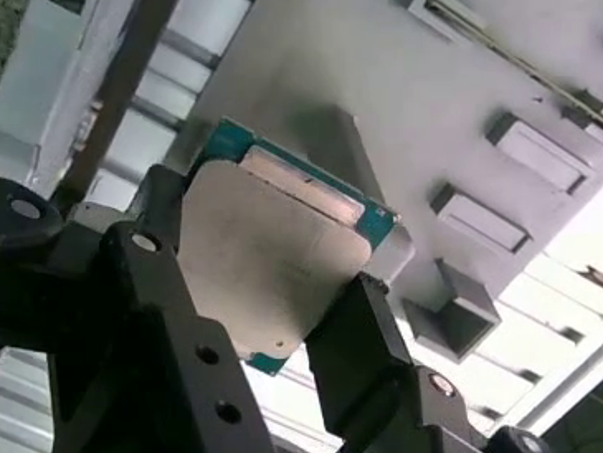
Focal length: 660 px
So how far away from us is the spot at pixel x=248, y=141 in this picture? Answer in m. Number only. 0.137
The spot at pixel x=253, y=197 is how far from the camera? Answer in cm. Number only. 13.9
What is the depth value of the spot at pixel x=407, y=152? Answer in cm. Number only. 37.3
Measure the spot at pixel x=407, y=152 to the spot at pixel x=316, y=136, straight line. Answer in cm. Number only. 5.1
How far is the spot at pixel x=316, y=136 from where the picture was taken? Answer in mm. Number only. 362
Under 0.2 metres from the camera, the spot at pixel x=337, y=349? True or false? true
